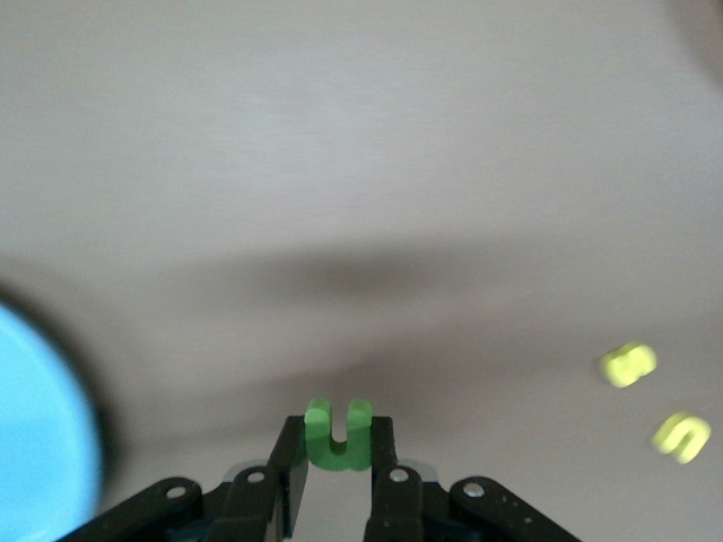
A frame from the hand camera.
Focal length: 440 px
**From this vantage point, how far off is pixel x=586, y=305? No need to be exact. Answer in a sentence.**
Pixel x=586, y=305 sits about 25 centimeters away.

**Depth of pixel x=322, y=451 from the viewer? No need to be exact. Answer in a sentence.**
That's 15 centimeters.

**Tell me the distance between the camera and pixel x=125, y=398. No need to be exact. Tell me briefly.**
24 centimeters or so.

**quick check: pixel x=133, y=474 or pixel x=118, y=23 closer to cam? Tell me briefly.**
Pixel x=118, y=23, I think.

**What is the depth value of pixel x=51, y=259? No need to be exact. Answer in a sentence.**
The depth is 22 centimeters.

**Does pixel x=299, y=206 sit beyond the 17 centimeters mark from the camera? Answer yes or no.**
yes

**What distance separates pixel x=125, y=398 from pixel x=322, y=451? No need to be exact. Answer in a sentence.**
The distance is about 15 centimeters.

